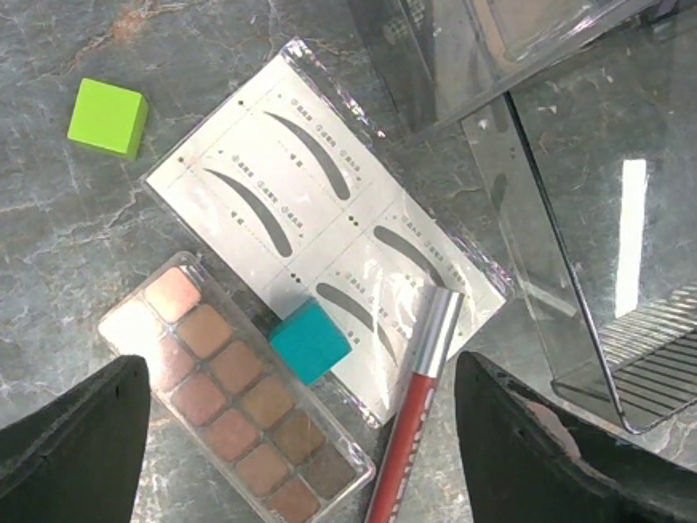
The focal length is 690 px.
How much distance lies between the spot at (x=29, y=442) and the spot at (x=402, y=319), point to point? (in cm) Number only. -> 23.2
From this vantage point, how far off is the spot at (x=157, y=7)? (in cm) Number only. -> 29.6
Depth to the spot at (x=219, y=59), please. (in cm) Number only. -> 30.0
